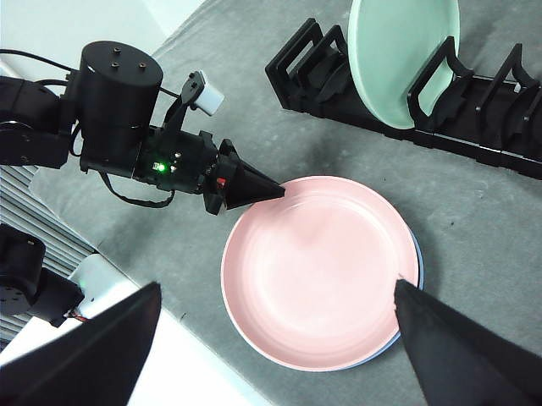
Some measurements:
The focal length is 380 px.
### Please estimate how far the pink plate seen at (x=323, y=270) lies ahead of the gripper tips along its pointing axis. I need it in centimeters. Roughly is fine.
27 centimeters

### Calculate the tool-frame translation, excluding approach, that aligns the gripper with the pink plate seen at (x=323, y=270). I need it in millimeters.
Right by 50 millimeters, down by 155 millimeters

